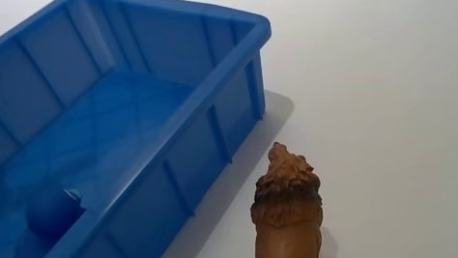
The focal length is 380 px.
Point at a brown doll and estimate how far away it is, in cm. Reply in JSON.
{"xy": [287, 212], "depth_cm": 16.9}
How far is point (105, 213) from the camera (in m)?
0.17
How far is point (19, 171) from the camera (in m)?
0.28
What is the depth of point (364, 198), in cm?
24.3
